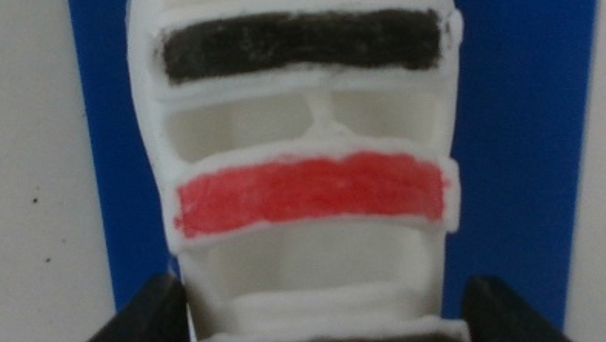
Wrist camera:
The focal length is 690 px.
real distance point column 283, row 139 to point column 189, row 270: 2.4cm
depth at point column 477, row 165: 15.1cm
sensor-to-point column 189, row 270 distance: 10.3cm
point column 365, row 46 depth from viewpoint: 9.8cm
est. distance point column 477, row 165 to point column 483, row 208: 1.0cm
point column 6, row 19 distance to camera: 12.7cm
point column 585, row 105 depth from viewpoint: 14.6cm
